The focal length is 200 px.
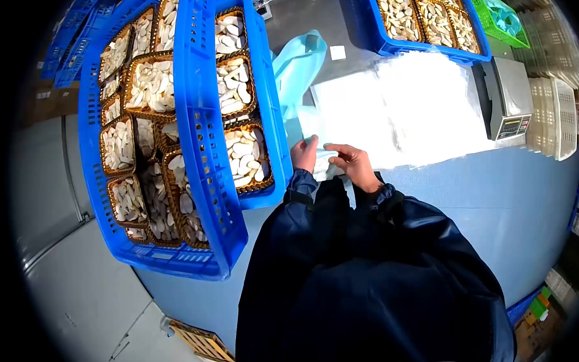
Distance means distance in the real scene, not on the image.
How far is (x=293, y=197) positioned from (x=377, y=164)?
0.273 m

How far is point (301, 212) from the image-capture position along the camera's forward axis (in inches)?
14.99

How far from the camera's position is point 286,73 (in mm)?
502

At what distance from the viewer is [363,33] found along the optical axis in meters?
0.427

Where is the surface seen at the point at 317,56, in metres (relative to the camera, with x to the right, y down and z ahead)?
(0.070, -0.346, 0.466)

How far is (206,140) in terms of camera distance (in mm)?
263

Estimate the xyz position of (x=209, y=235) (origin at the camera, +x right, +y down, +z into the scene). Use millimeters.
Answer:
(-104, 70, 234)

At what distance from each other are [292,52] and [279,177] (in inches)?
14.98

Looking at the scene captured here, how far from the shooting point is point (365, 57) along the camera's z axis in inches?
17.91

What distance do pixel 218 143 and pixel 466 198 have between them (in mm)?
1791

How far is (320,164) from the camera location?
1.556 feet

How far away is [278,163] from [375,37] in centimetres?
48.6

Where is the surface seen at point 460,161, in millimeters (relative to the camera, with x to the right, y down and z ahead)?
(1222, -144, 1021)

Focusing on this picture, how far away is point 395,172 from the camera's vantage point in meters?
1.223

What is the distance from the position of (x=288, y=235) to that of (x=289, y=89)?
38.9cm

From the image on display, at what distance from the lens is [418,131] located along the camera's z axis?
0.458 metres

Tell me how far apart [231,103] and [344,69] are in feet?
1.170

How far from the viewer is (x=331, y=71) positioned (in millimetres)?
492
